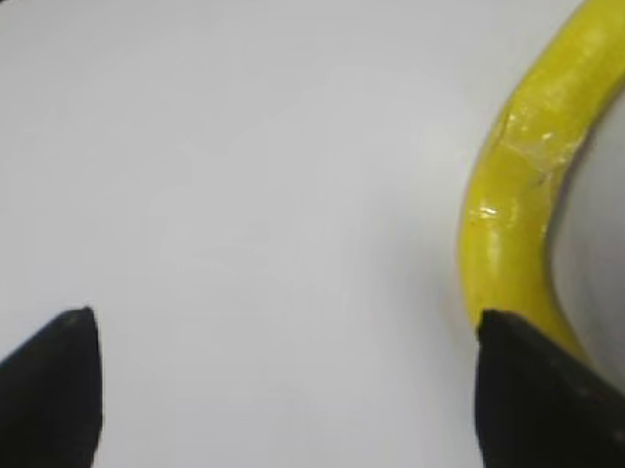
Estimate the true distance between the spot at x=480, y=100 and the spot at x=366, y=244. My estimate is 76mm.
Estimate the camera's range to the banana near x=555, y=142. It's roughly 258mm from the lens.
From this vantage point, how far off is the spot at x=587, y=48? I'd say 253mm.
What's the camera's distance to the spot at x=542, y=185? The camera is 263mm from the spot at x=542, y=185.
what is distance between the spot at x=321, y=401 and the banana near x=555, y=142 Approximately 143mm.
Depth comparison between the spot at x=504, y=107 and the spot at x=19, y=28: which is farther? The spot at x=19, y=28, I'd say.
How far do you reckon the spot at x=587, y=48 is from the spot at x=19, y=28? Approximately 268mm.
